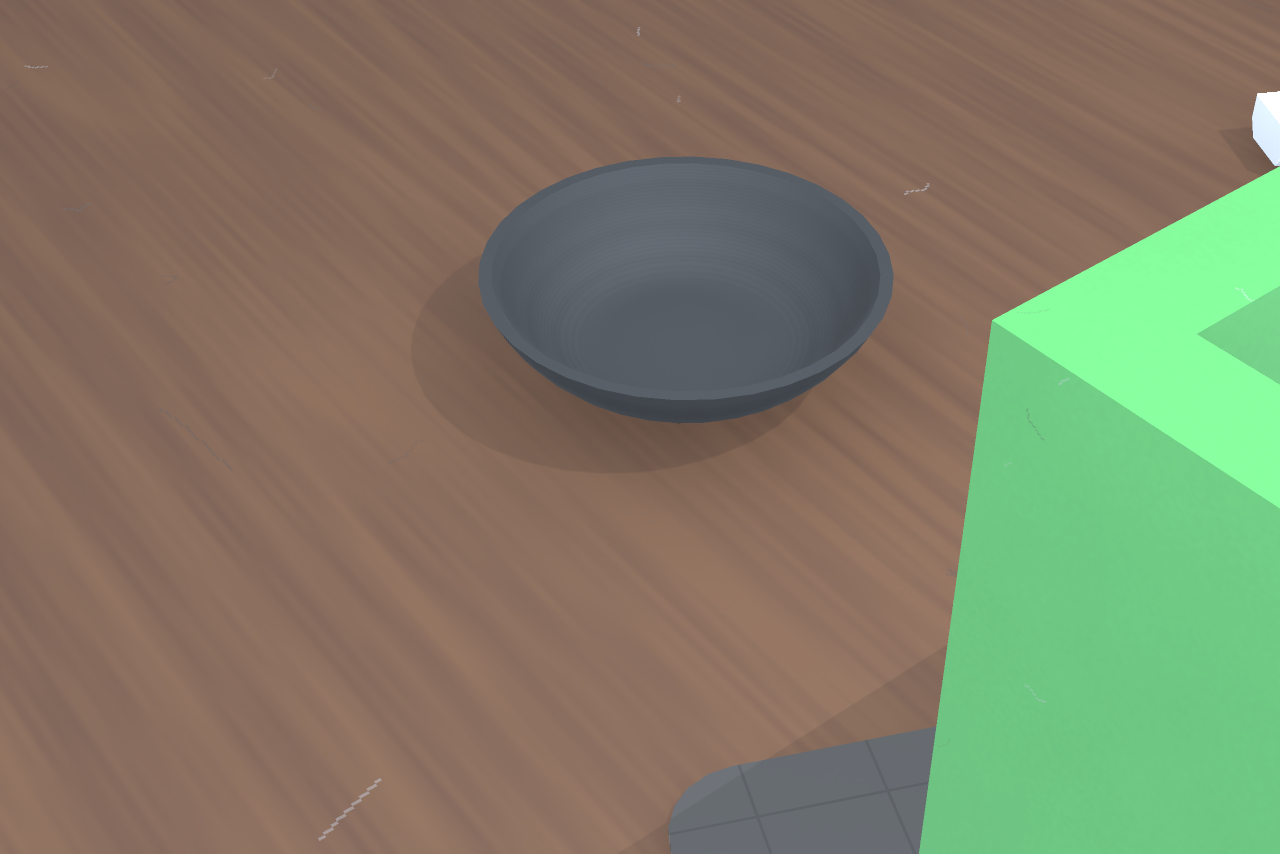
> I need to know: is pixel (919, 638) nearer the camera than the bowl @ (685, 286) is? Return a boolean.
True
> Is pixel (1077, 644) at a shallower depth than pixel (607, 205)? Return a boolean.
True
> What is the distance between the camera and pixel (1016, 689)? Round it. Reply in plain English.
I'd say 0.21 m.
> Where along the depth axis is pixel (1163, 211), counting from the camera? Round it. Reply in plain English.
Pixel (1163, 211) sits about 0.51 m away.
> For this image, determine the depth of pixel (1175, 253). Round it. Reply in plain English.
The depth is 0.20 m.
